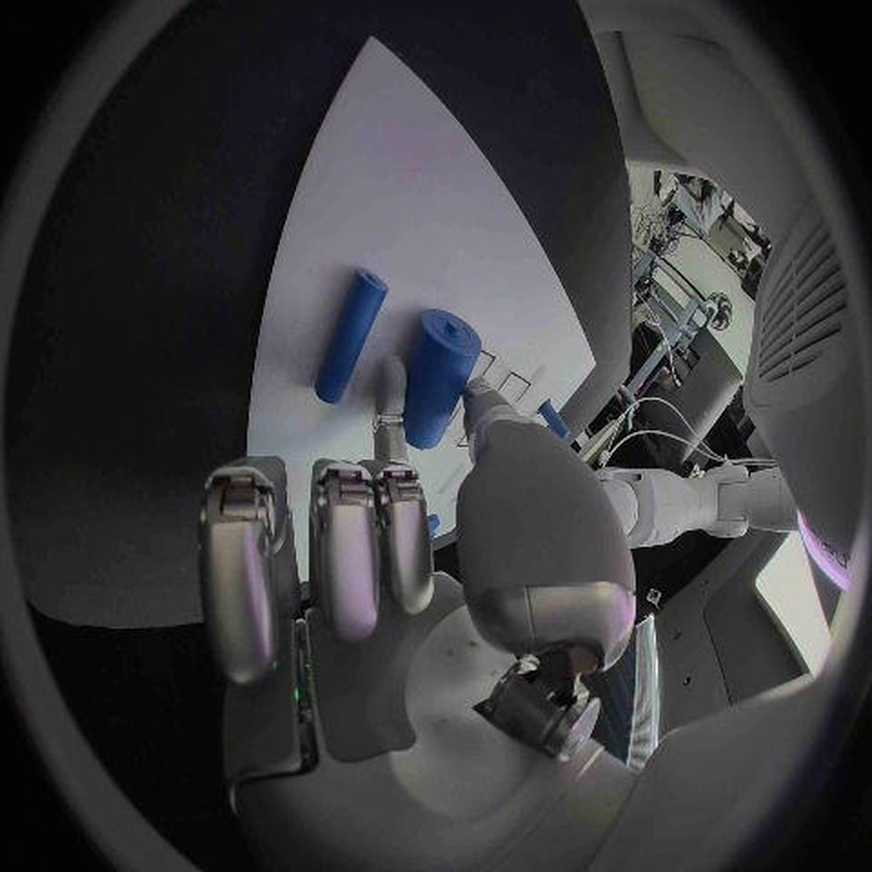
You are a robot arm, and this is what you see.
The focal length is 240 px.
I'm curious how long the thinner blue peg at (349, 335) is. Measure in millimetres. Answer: 50
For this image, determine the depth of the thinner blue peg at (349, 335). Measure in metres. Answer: 0.093
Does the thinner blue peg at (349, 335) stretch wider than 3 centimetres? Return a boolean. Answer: False
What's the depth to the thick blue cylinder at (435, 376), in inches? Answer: 4.5
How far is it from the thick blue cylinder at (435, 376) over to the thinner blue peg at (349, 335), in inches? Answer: 1.7
